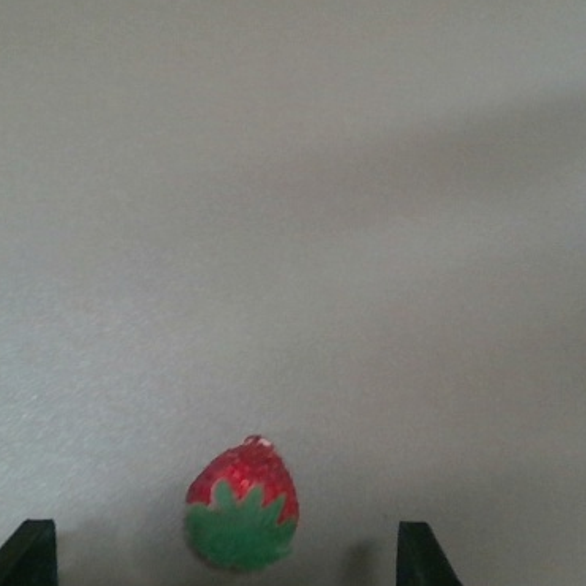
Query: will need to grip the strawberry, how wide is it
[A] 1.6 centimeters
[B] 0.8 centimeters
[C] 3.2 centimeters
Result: [C] 3.2 centimeters
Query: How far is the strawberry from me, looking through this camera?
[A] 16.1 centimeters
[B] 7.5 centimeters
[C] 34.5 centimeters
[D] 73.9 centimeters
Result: [A] 16.1 centimeters
